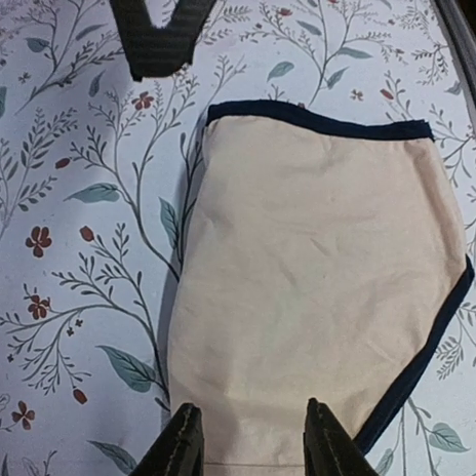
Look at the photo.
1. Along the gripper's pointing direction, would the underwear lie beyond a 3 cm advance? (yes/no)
Yes
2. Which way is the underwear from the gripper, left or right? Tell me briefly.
Right, no doubt.
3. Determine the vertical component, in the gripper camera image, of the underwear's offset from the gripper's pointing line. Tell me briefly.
Target offset 0.3 cm up.
